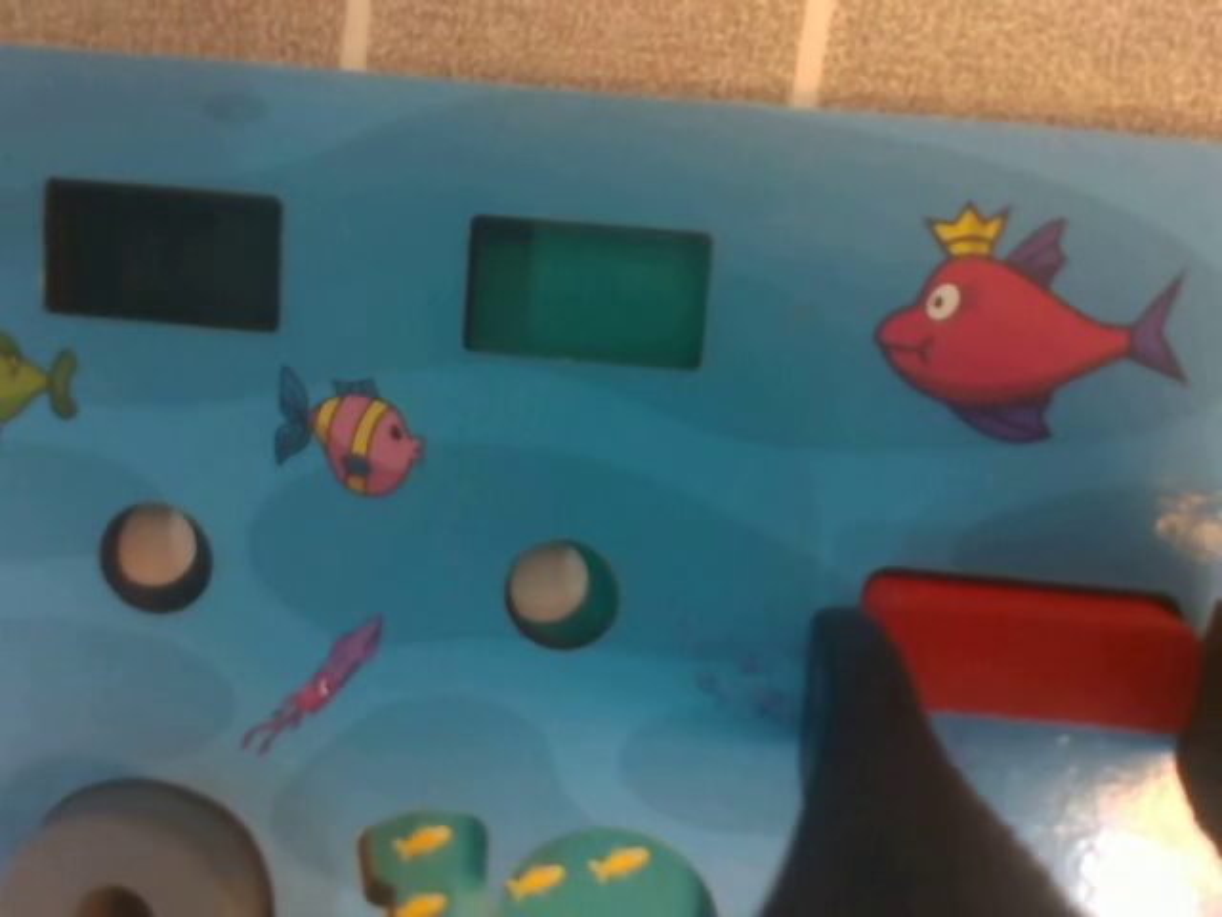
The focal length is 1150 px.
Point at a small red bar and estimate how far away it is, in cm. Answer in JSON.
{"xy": [995, 648], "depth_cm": 11.8}
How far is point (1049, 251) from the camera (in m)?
0.120
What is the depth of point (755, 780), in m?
0.133
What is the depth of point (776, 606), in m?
0.127
